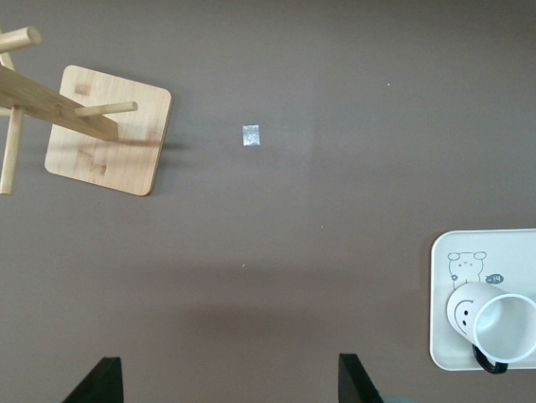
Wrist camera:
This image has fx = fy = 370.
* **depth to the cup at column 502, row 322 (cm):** 55.3
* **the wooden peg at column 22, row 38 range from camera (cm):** 21.4
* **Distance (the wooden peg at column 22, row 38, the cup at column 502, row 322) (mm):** 666
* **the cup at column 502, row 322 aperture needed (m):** 0.093
